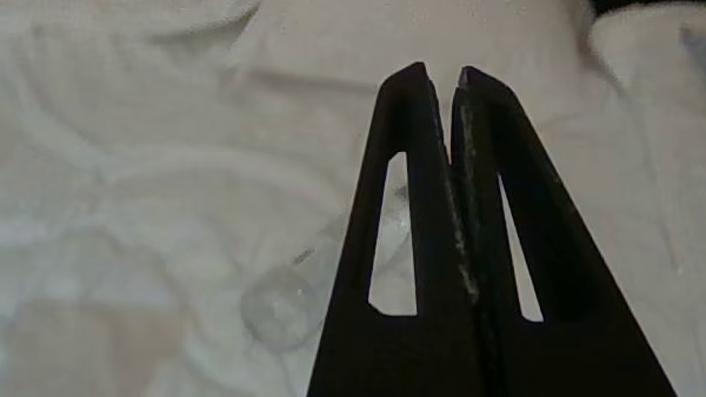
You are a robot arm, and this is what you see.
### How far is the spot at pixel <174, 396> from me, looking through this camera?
62.9 centimeters

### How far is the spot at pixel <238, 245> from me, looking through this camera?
74.7 centimeters

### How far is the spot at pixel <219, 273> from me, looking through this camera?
72.1 centimeters

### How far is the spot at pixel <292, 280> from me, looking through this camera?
66.5 centimeters

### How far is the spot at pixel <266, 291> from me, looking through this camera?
66.6 centimeters

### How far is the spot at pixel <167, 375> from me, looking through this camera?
64.5 centimeters

